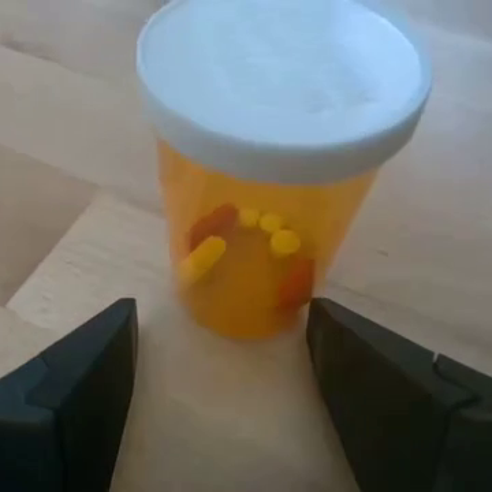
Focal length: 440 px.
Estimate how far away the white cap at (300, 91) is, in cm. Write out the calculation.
Actual span ≈ 4.1 cm
Edge pixels: (142, 91), (429, 91)
Apparent span = 429 - 142 = 287 px
Distance from the camera = focal length × actual span / apparent span = 440 × 4.1 / 287 = 6.3 cm
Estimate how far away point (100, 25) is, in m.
0.203
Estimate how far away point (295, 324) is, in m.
0.110
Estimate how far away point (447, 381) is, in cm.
6.4
